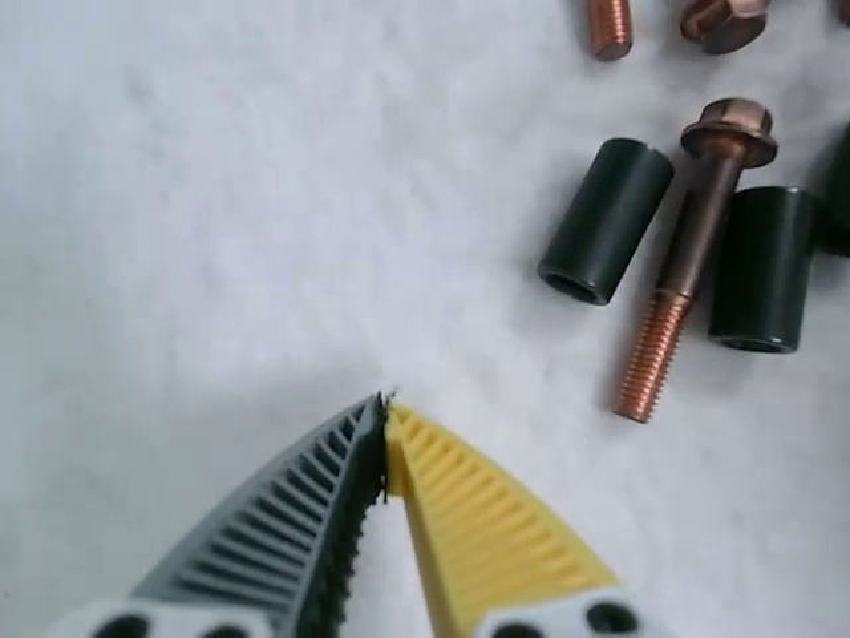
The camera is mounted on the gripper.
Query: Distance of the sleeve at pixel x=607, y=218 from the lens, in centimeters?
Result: The sleeve at pixel x=607, y=218 sits about 13.3 cm away.
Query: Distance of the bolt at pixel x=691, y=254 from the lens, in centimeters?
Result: The bolt at pixel x=691, y=254 sits about 13.5 cm away.
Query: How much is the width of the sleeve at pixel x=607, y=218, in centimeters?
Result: 1.8 cm, roughly.
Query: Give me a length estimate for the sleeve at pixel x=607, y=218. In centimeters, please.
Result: Roughly 3.7 cm.
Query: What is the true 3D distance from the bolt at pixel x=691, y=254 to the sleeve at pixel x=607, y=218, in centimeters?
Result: ~2.1 cm
